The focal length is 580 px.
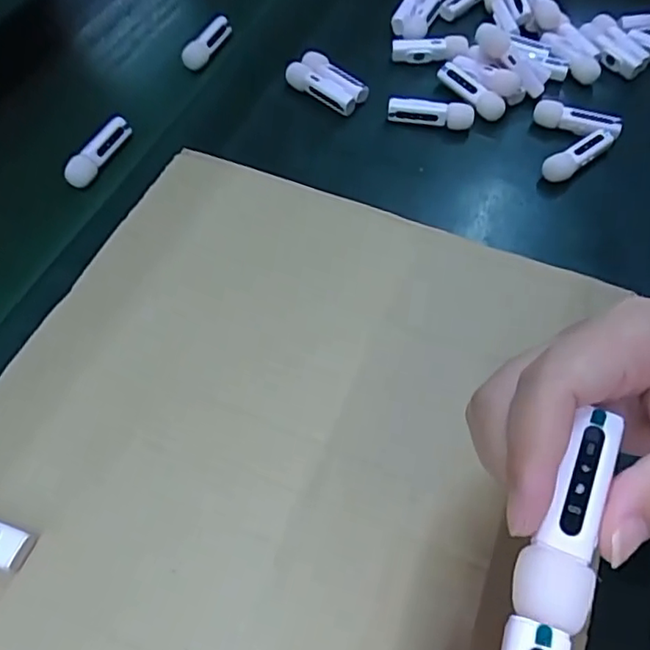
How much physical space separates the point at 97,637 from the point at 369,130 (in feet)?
1.257

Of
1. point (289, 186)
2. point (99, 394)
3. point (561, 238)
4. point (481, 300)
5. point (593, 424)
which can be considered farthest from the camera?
point (561, 238)

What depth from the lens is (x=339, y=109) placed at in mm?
466

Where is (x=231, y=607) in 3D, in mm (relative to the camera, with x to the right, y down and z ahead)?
(-39, 119, 247)

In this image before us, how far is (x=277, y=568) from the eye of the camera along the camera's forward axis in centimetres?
25.4

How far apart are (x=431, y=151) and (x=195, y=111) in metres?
0.264

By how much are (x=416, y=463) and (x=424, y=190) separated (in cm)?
22.6

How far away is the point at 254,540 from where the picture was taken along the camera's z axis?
260mm

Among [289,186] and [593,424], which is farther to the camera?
[289,186]

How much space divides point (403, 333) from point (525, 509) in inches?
6.34

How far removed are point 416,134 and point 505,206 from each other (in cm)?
9.6

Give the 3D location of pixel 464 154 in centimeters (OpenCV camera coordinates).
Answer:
(10.9, -13.3, 44.8)

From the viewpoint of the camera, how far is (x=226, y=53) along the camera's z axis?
0.557m

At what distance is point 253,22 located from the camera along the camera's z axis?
0.591 metres

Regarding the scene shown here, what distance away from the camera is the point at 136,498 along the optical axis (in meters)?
0.270

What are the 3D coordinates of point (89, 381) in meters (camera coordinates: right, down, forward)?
(-0.118, 0.028, 0.294)

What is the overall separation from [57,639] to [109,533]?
0.044 metres

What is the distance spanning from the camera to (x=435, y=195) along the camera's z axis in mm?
421

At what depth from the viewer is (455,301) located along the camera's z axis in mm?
322

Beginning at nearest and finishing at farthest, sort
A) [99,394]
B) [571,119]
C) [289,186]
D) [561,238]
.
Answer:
[99,394] → [289,186] → [561,238] → [571,119]

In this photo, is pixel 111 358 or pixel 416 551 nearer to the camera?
pixel 416 551

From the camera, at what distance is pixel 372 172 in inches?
17.06

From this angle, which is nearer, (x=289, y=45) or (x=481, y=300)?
(x=481, y=300)
